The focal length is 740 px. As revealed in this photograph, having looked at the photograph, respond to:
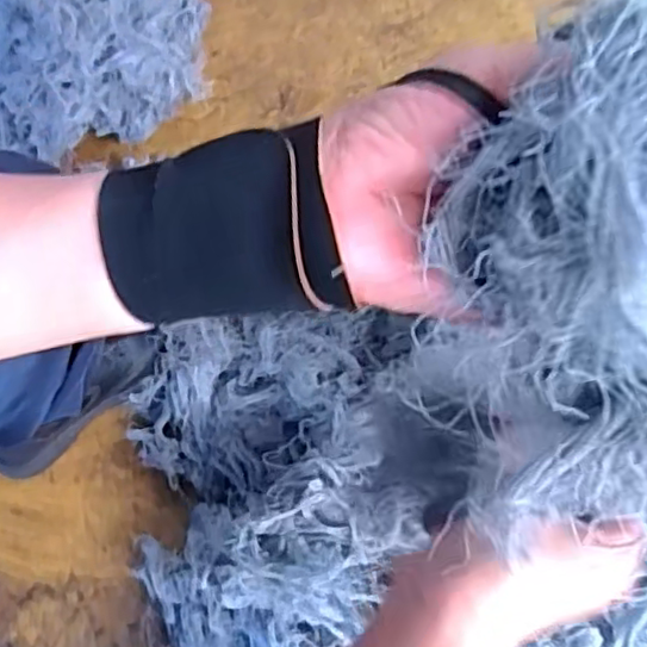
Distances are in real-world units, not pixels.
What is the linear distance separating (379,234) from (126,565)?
61.8cm

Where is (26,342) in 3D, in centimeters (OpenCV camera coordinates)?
(-11.9, 0.8, 28.0)

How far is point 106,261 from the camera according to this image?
0.833ft

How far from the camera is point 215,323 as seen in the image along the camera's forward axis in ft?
2.601

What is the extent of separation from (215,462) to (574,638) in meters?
0.337

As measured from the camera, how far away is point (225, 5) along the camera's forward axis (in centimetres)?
92.6

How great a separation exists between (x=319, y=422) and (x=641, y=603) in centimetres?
28.3

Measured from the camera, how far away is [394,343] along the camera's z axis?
72.1cm

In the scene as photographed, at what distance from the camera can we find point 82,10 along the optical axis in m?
0.754

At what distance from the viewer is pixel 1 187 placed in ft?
0.888

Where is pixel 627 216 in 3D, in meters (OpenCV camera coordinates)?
(0.066, -0.025, 0.188)

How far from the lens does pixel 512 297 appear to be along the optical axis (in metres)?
0.211

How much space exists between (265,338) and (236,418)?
0.281ft

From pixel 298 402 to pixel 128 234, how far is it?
1.628ft

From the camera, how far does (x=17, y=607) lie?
706 millimetres

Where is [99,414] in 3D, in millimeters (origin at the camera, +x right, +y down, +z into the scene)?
(-247, 99, 782)

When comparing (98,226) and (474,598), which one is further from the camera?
(474,598)

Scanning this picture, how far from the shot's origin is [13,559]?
71.9 centimetres

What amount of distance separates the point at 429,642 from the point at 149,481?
1.710 feet
